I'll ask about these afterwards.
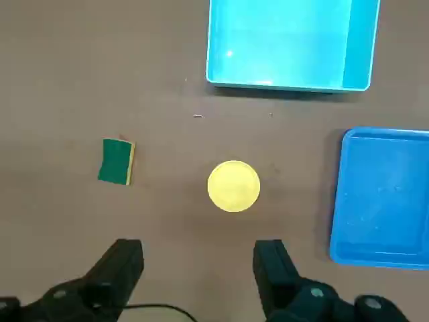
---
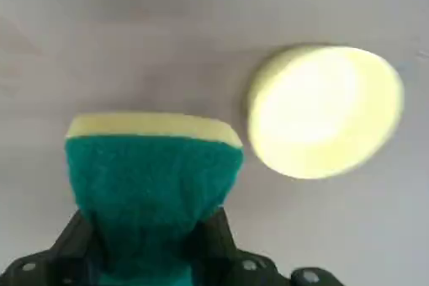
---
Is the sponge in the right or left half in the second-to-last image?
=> Left
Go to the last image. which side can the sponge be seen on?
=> Left
